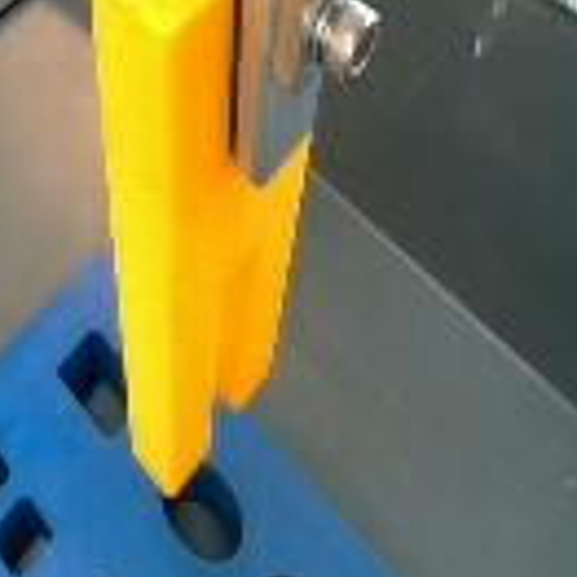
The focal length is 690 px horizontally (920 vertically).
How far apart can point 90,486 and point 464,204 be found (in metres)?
0.251

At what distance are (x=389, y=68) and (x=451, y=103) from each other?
0.040 metres

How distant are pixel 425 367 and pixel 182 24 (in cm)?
34.6

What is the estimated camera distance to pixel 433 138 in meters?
0.424

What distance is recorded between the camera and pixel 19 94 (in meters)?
0.480

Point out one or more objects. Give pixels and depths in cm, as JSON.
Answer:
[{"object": "bar", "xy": [187, 226], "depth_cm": 15.0}]

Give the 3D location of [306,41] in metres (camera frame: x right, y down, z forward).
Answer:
(0.003, -0.032, 0.119)

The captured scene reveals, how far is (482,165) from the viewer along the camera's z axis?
41.4 cm

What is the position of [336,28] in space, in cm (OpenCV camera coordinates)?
(0.8, -3.3, 11.6)

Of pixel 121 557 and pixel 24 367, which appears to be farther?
pixel 24 367

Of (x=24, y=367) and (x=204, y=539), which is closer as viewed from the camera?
(x=24, y=367)

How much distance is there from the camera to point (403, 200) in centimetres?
45.4

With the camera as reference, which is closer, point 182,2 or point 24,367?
point 182,2

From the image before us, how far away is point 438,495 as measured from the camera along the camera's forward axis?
40.4cm

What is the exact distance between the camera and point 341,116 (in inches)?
17.96

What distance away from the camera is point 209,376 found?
204mm

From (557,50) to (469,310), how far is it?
0.137m

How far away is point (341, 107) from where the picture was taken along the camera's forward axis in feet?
1.485
